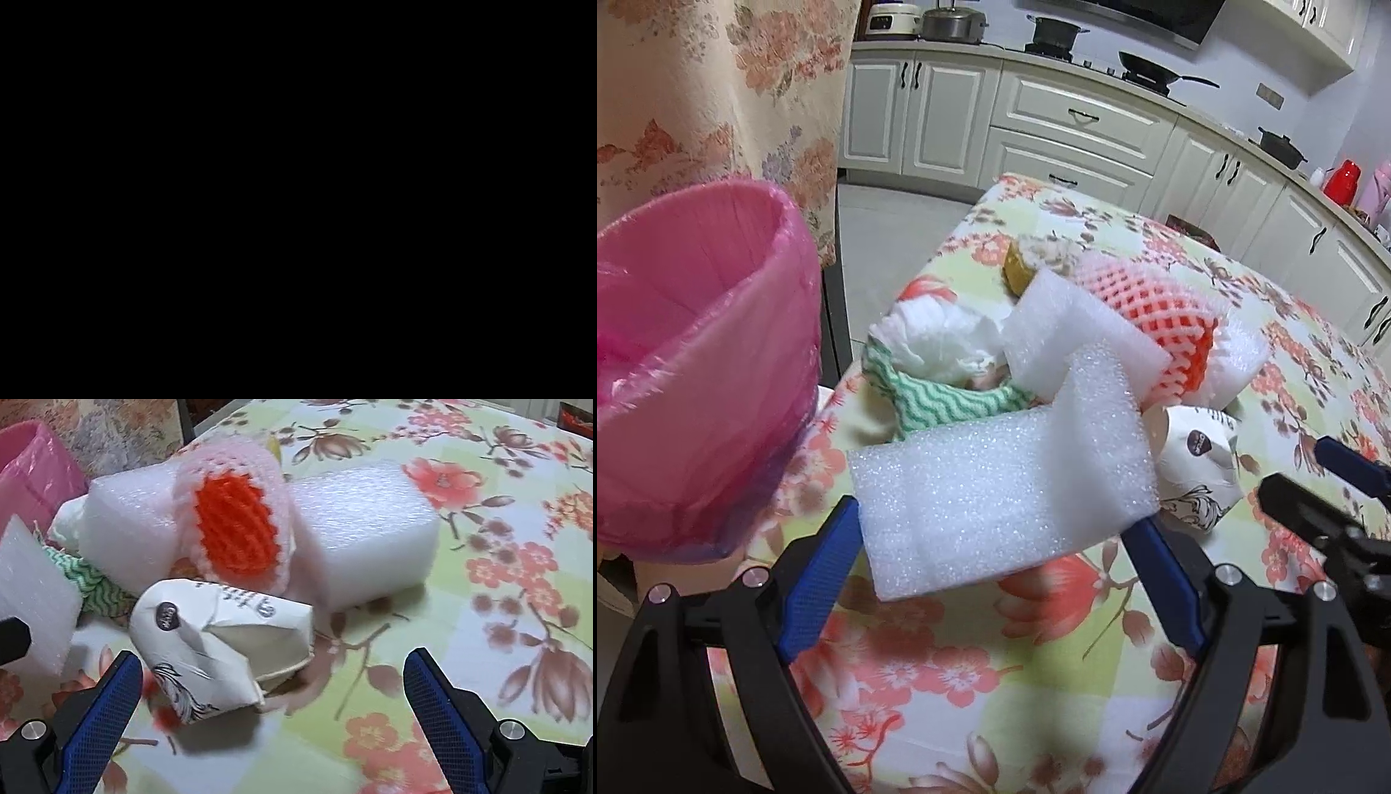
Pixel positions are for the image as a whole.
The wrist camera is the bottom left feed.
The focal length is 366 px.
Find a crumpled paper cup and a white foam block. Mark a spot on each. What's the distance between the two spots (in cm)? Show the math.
Crumpled paper cup: pixel (212, 643), depth ≈ 14.9 cm
White foam block: pixel (366, 536), depth ≈ 17.2 cm
Gap across the image ≈ 8.4 cm
Depth gap = 17.2 − 14.9 = 2.3 cm
Straight-line distance = √(gap across the image² + depth gap²) = √(8.4² + 2.3²) = 8.7 cm
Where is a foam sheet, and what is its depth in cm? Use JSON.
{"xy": [26, 595], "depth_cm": 14.4}
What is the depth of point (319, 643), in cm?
19.0
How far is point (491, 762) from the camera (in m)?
0.061
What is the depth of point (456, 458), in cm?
28.9
